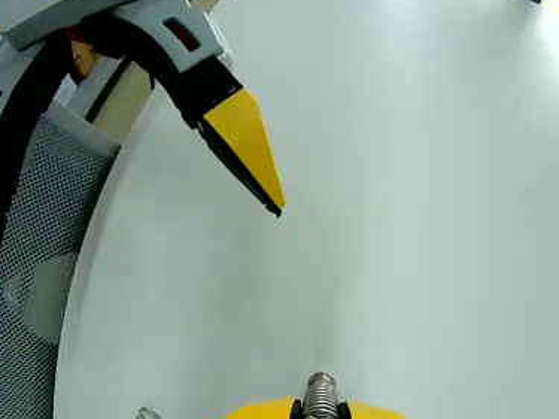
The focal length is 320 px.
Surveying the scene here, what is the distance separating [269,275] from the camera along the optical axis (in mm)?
203

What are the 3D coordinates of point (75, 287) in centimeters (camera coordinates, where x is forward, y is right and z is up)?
(21.9, -17.3, -5.7)

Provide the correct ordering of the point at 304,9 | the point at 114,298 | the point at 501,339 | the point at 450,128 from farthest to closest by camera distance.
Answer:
1. the point at 304,9
2. the point at 450,128
3. the point at 114,298
4. the point at 501,339

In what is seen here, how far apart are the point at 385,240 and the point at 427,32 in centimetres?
25.8

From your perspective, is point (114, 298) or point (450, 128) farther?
point (450, 128)

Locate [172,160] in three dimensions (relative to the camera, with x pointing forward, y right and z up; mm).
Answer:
(251, -89, 42)

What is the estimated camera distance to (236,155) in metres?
0.113

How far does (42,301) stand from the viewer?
0.222 m

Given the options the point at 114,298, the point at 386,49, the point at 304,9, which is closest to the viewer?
the point at 114,298

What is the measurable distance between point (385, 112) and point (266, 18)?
0.627 feet

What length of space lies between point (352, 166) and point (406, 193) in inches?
1.73

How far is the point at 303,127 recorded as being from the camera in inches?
9.73

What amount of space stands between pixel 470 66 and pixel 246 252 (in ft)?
0.947

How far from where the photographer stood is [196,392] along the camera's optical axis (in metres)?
0.178

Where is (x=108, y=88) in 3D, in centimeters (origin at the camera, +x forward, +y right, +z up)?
(136.0, -87.4, 63.3)

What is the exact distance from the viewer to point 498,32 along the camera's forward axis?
29.0cm

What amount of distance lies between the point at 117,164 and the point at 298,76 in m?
0.181

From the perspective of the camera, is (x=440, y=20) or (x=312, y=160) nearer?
(x=312, y=160)

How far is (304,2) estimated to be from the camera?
0.329 meters

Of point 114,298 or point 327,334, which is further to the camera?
point 114,298

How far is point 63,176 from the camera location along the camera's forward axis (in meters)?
0.242

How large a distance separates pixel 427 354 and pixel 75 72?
1.666 m

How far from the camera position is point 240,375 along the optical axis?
180 millimetres
